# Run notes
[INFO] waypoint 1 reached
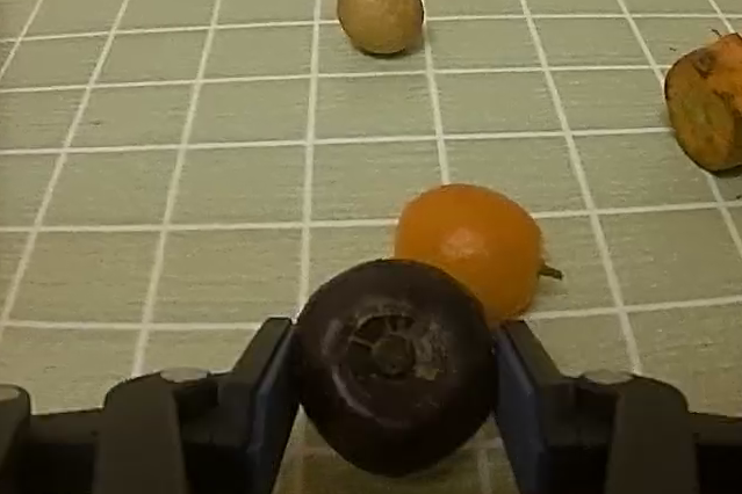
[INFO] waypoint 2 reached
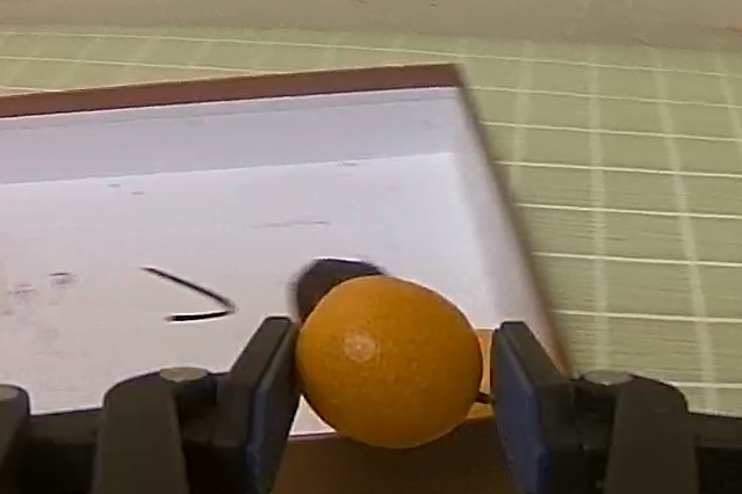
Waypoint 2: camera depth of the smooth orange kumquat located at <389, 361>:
13.7 cm
